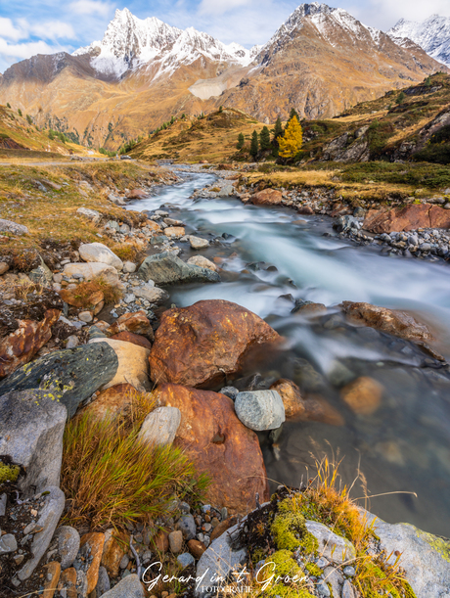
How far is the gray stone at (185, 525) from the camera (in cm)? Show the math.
Endpoints: (187, 514), (187, 540)
Real size ≈ 28.9 cm
Size in pixels = 540 - 514 = 26 px
Focal length ≈ 260 px
Depth = focal length · real size / size in pixels = 260 · 28.9 / 26 = 289.0 cm
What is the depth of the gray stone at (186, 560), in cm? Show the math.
Endpoints: (177, 562), (193, 557)
Real size ≈ 16.3 cm
Size in pixels = √((193 - 177)² + (562 - 557)²) = 17 px
Depth = focal length · real size / size in pixels = 260 · 16.3 / 17 = 249.3 cm
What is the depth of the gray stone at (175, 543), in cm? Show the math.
Endpoints: (175, 530), (176, 553)
Real size ≈ 23.6 cm
Size in pixels = √((176 - 175)² + (553 - 530)²) = 23 px
Depth = focal length · real size / size in pixels = 260 · 23.6 / 23 = 266.8 cm
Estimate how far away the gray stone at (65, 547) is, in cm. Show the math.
Endpoints: (61, 526), (70, 566)
Real size ≈ 31.4 cm
Size in pixels = √((70 - 61)² + (566 - 526)²) = 41 px
Depth = focal length · real size / size in pixels = 260 · 31.4 / 41 = 199.1 cm
